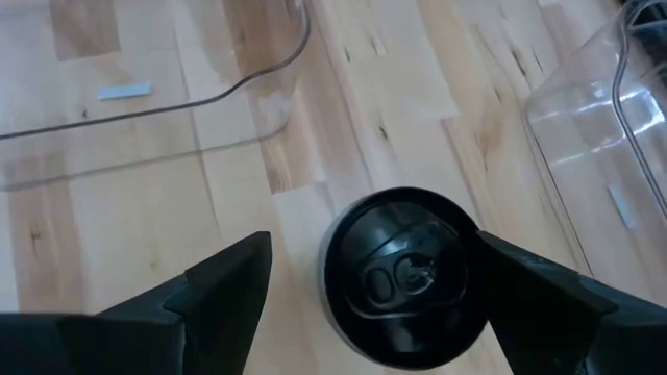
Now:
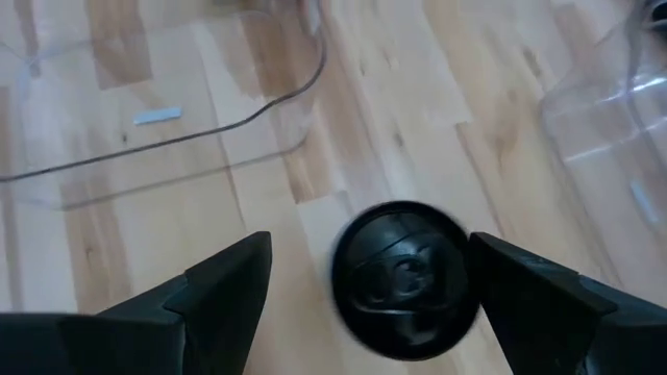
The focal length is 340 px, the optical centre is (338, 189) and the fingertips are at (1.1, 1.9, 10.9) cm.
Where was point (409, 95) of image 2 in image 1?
[395, 85]
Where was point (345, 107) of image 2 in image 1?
[329, 93]
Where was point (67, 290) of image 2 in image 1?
[7, 280]
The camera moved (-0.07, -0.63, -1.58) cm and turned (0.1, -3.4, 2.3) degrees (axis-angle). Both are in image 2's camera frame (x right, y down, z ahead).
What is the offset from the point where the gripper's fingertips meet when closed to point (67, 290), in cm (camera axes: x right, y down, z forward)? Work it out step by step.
In image 1: (7, 280)
Lens distortion: small
Corrected for the turn = (7, 280) rotated by (-0.1, 3.4, -2.3) degrees = (48, 288)
Parallax in x = 48 - 67 = -19 px
Pixels from centre = 48 - 338 = -290 px
Depth = (focal length * move right - pixels from centre * move ahead) / parallax = (340 * (-0.07) - (-290) * (-1.58)) / (-19) = (-23.8 - 458.2) / (-19) = -482 / (-19) = 25.4 cm
Right of the camera ≈ -20.6 cm
Down from the camera ≈ 7.6 cm
Offset = (right, down, depth) - fingertips = (-20.6, 7.6, 25.4) - (1.1, 1.9, 10.9) = (-21.7, 5.7, 14.5) cm
Between the fingers? no
